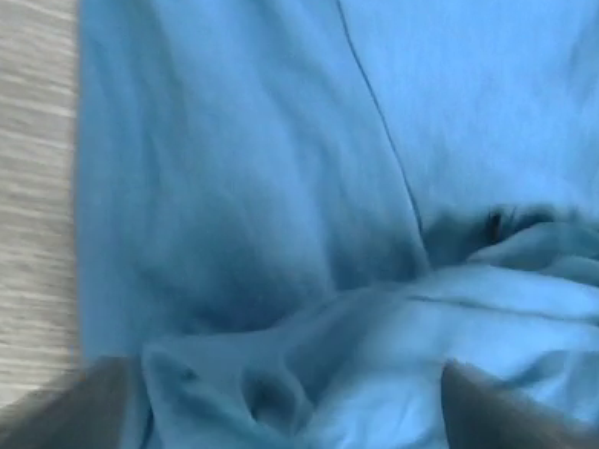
> How far does the hand need to go straight ahead to be even with the cloth at pixel (371, 158) (mm)?
approx. 85 millimetres
> Determine the left-right offset of the cloth at pixel (371, 158) from the fingertips. Report lengths in mm.
right by 30 millimetres
